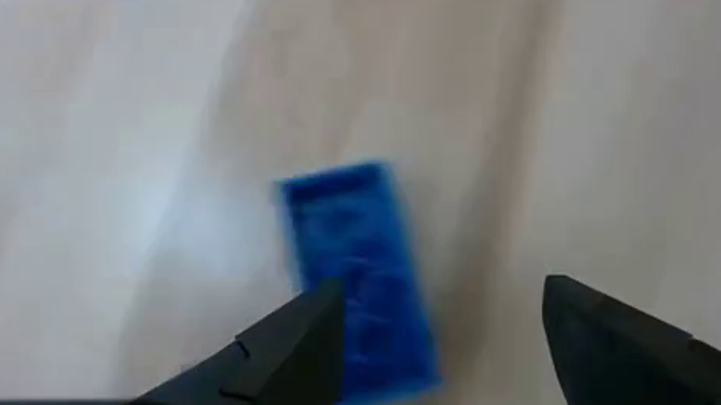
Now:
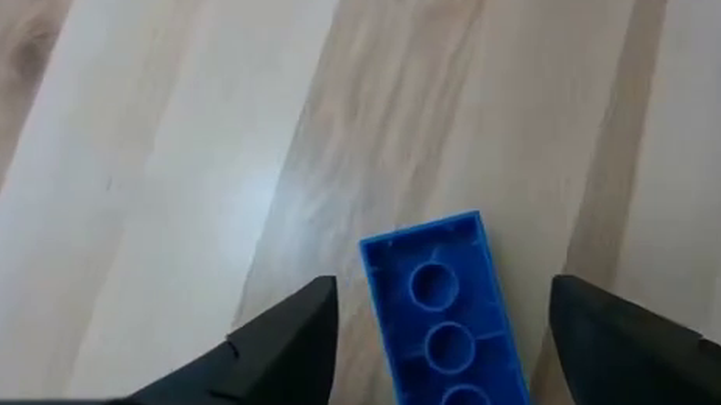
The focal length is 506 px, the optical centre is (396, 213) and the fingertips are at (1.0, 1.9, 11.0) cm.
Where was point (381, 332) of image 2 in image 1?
[297, 265]
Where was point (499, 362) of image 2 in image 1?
[400, 296]
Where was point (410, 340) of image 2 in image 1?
[322, 274]
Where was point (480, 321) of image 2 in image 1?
[386, 259]
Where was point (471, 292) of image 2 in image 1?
[378, 233]
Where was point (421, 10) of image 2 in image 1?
out of view
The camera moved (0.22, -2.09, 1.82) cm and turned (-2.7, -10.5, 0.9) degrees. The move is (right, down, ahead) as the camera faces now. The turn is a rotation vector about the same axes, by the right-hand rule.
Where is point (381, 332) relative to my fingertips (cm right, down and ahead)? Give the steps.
Match in image 1: (297, 265)
Lens distortion: small
Corrected for the turn = (297, 265) rotated by (2.7, 10.5, -0.9) degrees = (392, 241)
Shift in y = 241 − 332 = -91 px
Pixels from centre = 241 − 213 = 28 px
Depth = (focal length × move down − pixels from centre × move ahead) / shift = (506 × (-2.09) − 28 × 1.82) / (-91) = (-1057.54 − 50.96) / (-91) = -1108.5 / (-91) = 12.2 cm
Right of the camera = (x − centre x) × depth / focal length = (381 − 396) × 12.2 / 506 = -0.4 cm
Down from the camera = (y − centre y) × depth / focal length = (332 − 213) × 12.2 / 506 = 2.9 cm
Offset = (right, down, depth) − fingertips = (-0.4, 2.9, 12.2) − (1.0, 1.9, 11.0) = (-1.4, 1.0, 1.2) cm
Between the fingers? maybe
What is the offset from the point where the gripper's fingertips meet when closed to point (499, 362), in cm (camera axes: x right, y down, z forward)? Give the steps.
Match in image 1: (400, 296)
Lens distortion: small
Corrected for the turn = (400, 296) rotated by (2.7, 10.5, -0.9) degrees = (495, 272)
Shift in y = 272 − 362 = -90 px
Pixels from centre = 272 − 213 = 59 px
Depth = (focal length × move down − pixels from centre × move ahead) / shift = (506 × (-2.09) − 59 × 1.82) / (-90) = (-1057.54 − 107.38) / (-90) = -1164.92 / (-90) = 12.9 cm
Right of the camera = (x − centre x) × depth / focal length = (499 − 396) × 12.9 / 506 = 2.6 cm
Down from the camera = (y − centre y) × depth / focal length = (362 − 213) × 12.9 / 506 = 3.8 cm
Offset = (right, down, depth) − fingertips = (2.6, 3.8, 12.9) − (1.0, 1.9, 11.0) = (1.6, 1.9, 1.9) cm
Between the fingers? no
